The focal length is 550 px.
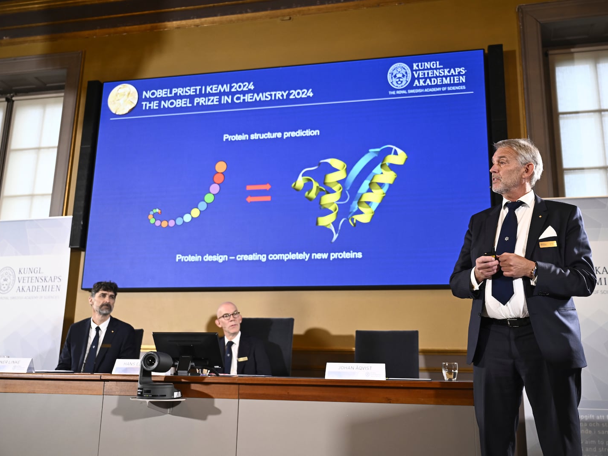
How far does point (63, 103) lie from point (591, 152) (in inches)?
181

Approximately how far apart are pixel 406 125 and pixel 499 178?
235 cm

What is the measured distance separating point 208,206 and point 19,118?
8.20 ft

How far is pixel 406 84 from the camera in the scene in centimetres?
437

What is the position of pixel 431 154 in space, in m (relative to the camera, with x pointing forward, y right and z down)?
(4.21, 0.97, -0.56)

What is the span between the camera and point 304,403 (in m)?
2.25

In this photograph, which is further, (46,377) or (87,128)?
(87,128)

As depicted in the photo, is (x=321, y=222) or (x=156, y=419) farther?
(x=321, y=222)

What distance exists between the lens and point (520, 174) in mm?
1997

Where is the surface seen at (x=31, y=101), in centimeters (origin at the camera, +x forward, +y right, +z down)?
(561, -274, -127)

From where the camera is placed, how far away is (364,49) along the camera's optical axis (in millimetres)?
4662

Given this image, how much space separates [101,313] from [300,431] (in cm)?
216

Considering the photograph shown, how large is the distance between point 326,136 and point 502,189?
253 cm

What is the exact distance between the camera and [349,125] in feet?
14.4

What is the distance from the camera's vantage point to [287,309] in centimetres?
430

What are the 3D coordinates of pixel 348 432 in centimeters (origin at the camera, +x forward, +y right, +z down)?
(218, 17, 81)

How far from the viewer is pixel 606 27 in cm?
443

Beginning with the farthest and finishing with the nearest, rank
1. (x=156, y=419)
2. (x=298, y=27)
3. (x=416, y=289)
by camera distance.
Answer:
(x=298, y=27)
(x=416, y=289)
(x=156, y=419)

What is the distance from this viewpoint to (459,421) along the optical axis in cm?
209

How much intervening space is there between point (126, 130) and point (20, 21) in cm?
180

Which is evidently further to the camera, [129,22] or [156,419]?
[129,22]

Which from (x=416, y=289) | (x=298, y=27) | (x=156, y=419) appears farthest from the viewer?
(x=298, y=27)

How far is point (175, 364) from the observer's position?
2.86 meters
